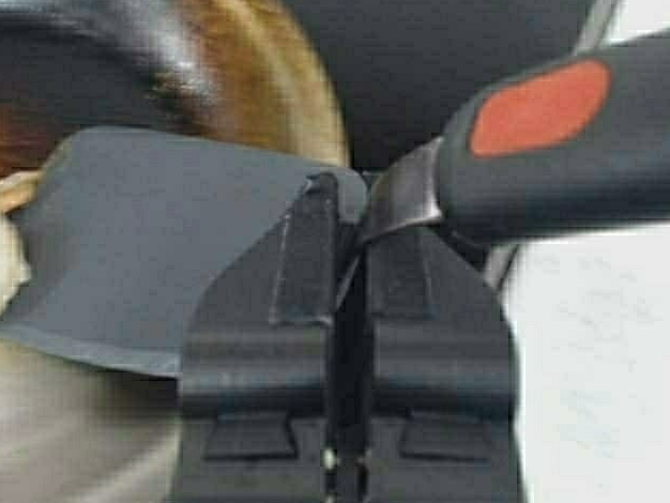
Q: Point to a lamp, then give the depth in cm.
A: Not in the image.
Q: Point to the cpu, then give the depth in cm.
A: Not found.
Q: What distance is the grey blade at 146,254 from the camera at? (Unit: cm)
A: 18.0 cm.
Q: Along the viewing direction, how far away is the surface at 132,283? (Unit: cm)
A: 17.7 cm.
